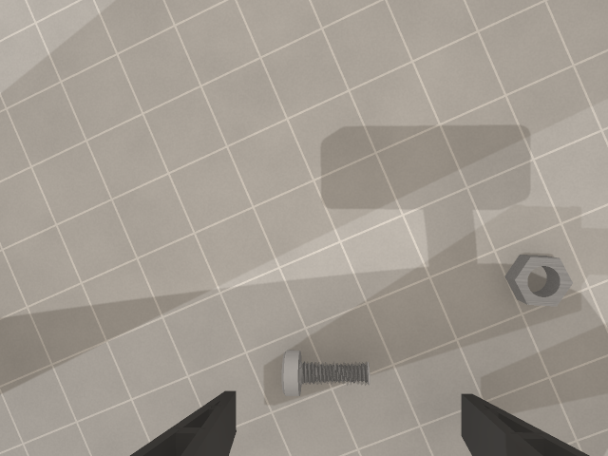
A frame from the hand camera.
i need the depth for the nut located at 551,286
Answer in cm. About 13.9 cm from the camera.
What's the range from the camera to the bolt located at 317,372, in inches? It's roughly 5.5 in from the lens.
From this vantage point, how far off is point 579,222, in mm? 141 mm from the camera.
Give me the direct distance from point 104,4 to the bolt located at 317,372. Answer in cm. roughly 15.6 cm
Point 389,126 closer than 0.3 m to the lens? yes
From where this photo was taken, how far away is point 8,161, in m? That's 0.157 m.
